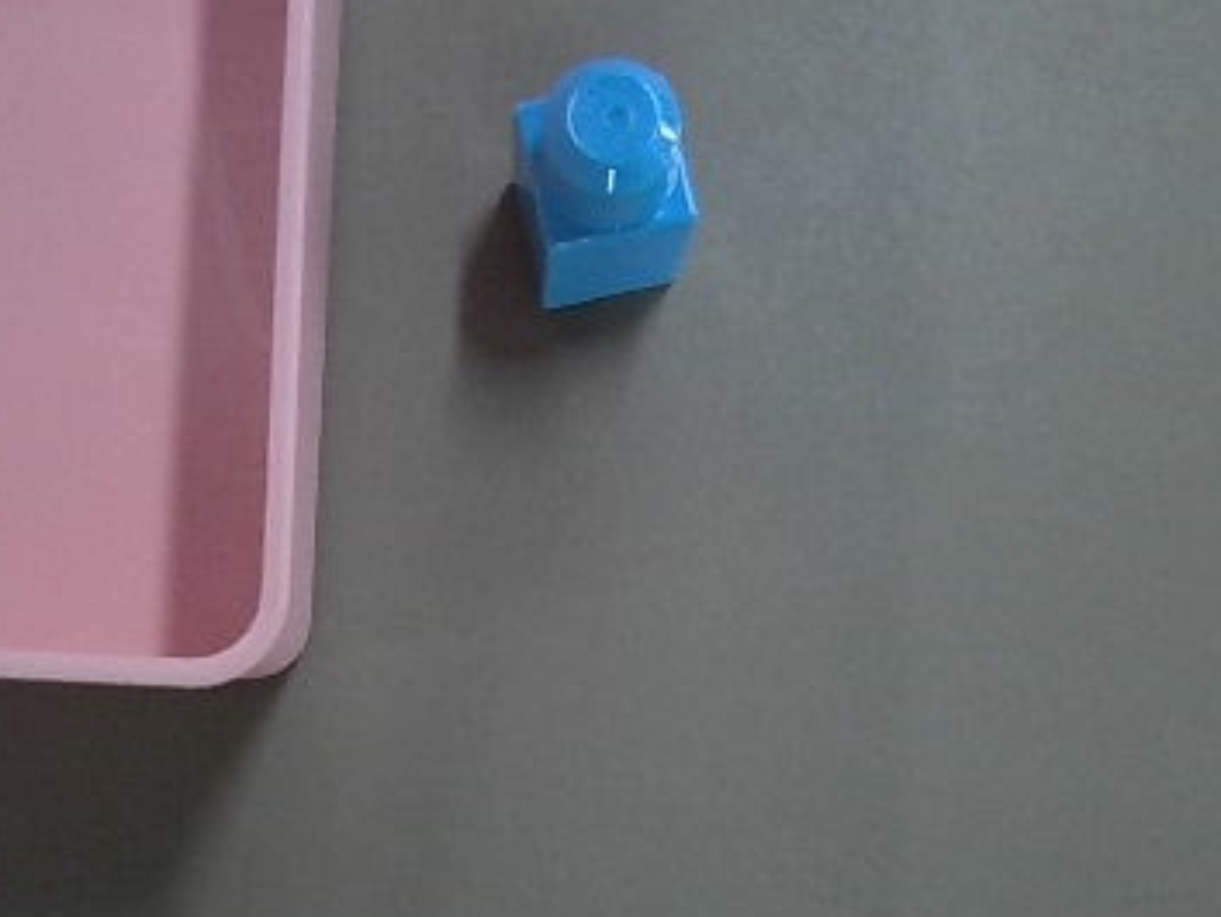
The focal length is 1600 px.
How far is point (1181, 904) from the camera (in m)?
0.343
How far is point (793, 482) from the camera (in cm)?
35.0
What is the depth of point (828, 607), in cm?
34.8
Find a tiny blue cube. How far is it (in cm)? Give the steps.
Location: (600, 164)
Edges: (519, 196), (685, 161)
Span in the image = √((685 - 519)² + (196 - 161)²) = 170 px
Physical span ≈ 3.5 cm
Distance = focal length × physical span / span in the image = 1600 × 3.5 / 170 = 32.9 cm
